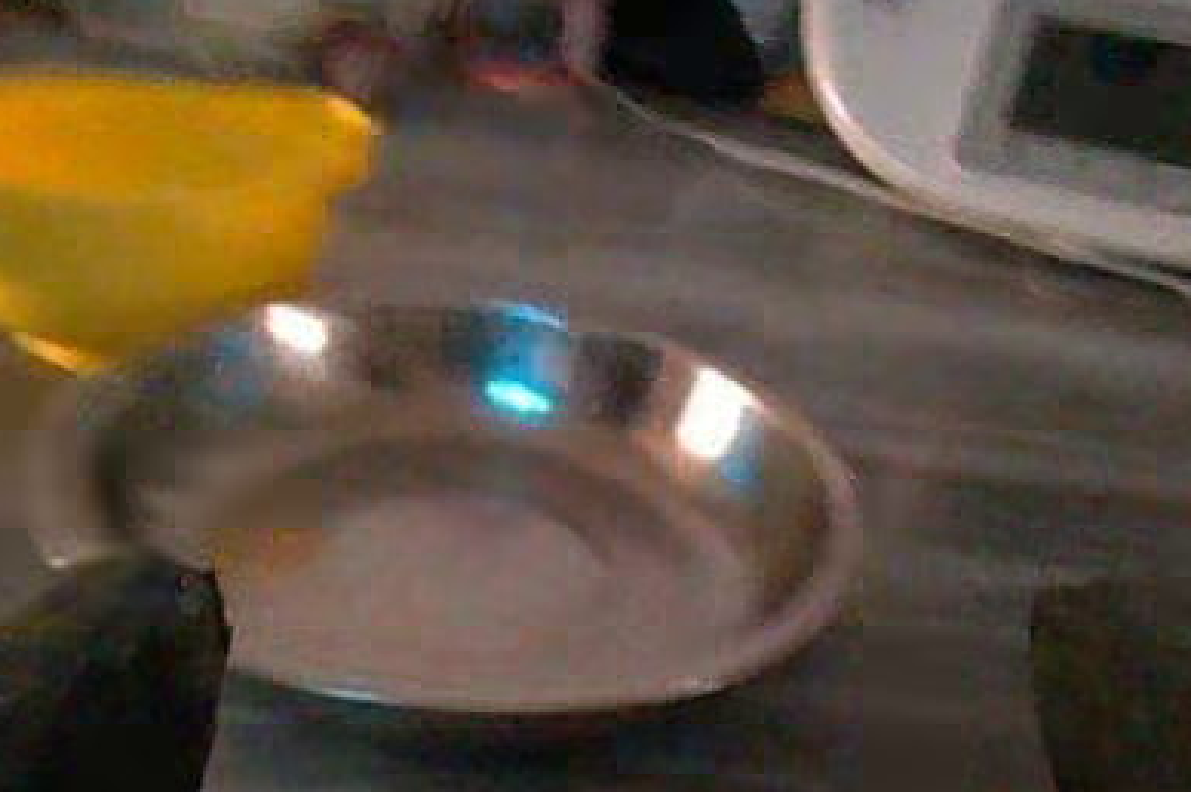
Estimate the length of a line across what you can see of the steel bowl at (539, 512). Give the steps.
Physical size ~ 15.0 cm
Opposite edges: (32, 512), (854, 512)
Size in the image = 854 - 32 = 822 px
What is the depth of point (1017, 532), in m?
0.304
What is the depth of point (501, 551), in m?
0.267
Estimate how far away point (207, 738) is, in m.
0.100
